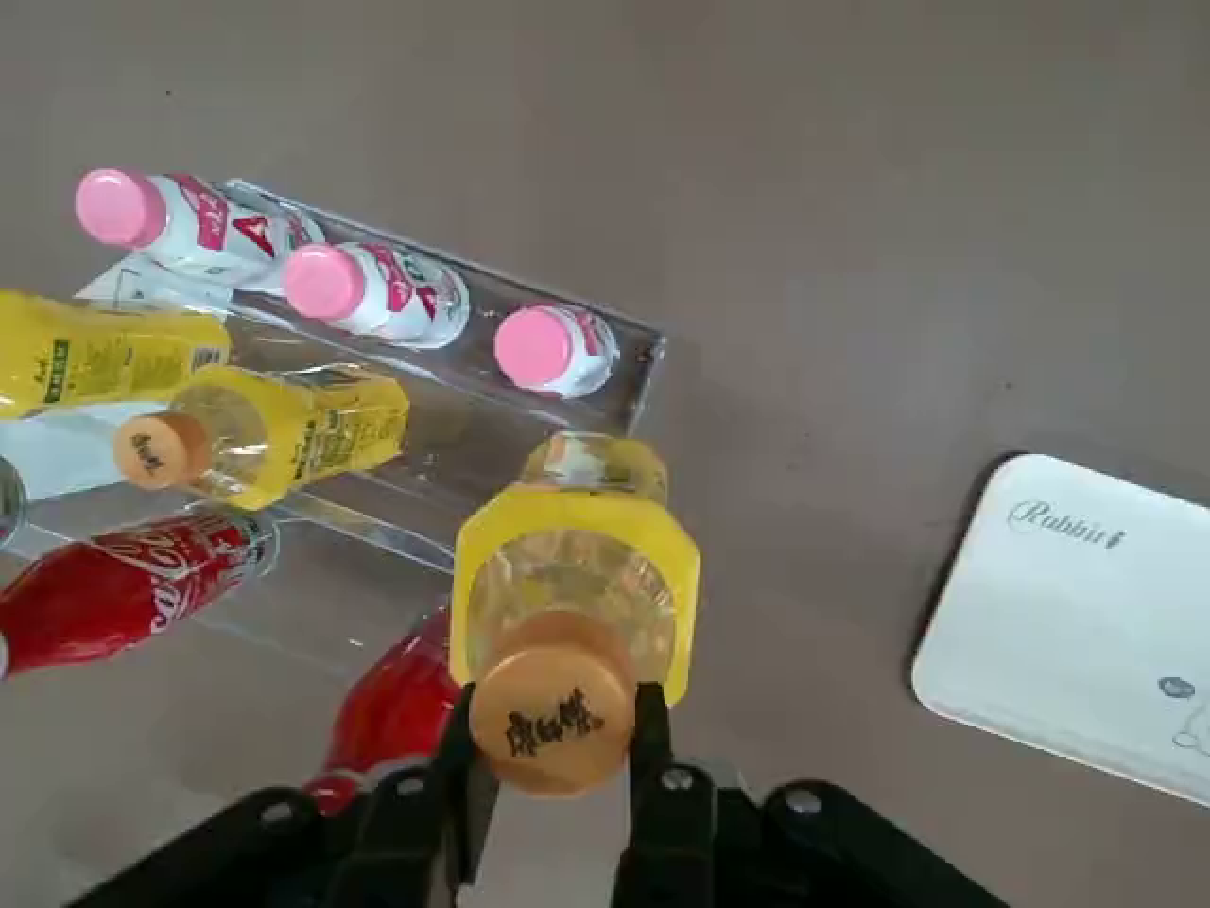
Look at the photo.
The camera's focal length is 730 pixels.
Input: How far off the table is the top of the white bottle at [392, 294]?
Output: 0.197 m
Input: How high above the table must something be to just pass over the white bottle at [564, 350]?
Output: 0.199 m
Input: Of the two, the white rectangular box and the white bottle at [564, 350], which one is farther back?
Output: the white rectangular box
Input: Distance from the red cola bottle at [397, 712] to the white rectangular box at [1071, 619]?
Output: 0.522 m
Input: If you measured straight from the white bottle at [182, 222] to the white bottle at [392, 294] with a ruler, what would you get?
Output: 0.123 m
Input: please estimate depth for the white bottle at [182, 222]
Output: 0.413 m
